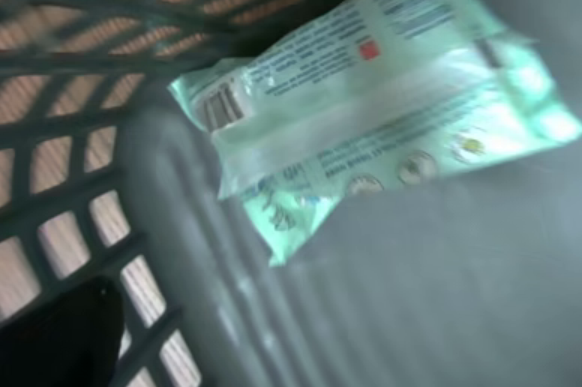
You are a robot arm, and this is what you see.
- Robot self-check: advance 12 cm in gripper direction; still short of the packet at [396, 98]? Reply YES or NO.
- NO
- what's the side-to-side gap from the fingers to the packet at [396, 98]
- right 0.6 in
